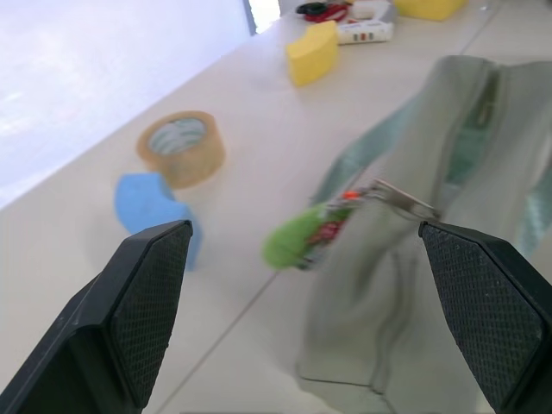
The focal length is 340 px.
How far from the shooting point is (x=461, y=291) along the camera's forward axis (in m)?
0.082

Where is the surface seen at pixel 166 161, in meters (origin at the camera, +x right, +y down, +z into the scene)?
(-0.132, -0.056, 0.413)

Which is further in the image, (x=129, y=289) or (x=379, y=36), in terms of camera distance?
(x=379, y=36)

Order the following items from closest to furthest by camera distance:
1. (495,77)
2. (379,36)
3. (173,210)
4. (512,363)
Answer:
(512,363) < (495,77) < (173,210) < (379,36)

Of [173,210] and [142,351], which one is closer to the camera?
[142,351]

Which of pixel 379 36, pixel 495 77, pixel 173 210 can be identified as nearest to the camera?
pixel 495 77

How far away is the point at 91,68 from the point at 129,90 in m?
0.089

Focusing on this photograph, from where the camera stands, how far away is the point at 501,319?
0.067 m

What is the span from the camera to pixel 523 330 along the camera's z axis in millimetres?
61

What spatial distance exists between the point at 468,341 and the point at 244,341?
0.232 m

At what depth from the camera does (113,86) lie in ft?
2.360

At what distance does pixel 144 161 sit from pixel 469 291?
41.0 cm

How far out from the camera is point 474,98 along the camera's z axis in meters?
0.203

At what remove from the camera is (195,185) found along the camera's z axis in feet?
1.405

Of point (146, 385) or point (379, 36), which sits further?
point (379, 36)

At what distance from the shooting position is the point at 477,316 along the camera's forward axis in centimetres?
7.5

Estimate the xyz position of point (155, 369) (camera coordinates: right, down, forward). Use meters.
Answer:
(-0.026, 0.035, 0.072)

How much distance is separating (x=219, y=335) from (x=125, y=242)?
23.7 centimetres

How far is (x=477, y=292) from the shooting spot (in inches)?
2.95

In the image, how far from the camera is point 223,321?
0.299 metres

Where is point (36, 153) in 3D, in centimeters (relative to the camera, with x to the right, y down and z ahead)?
(-46.2, -10.6, 65.1)

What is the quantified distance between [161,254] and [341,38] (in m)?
0.607

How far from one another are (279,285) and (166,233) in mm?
237
